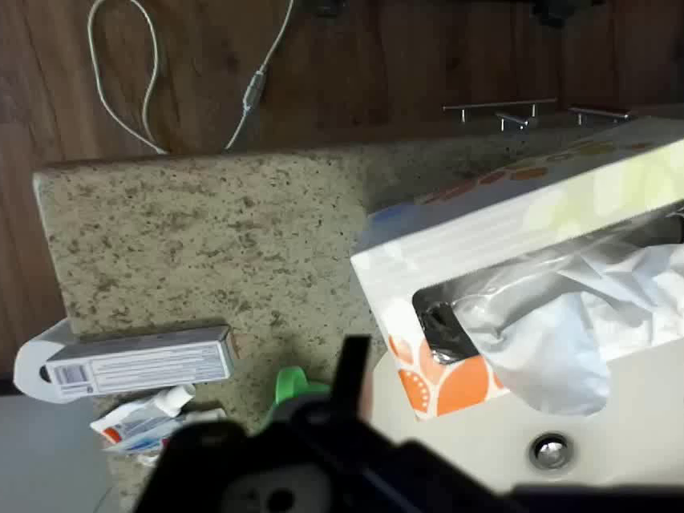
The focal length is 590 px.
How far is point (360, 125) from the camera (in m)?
1.254
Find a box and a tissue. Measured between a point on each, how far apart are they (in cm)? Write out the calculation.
Box: pixel (166, 359), depth ≈ 46.4 cm
Tissue: pixel (576, 305), depth ≈ 33.8 cm
Offset in the image plane ≈ 29.3 cm
Depth offset = 46.4 − 33.8 = 12.6 cm
Straight-line distance = √(offset in the image plane² + depth offset²) = √(29.3² + 12.6²) = 31.9 cm
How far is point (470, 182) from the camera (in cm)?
43.7
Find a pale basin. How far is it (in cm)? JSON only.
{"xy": [640, 443], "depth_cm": 66.8}
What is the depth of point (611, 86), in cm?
122.1
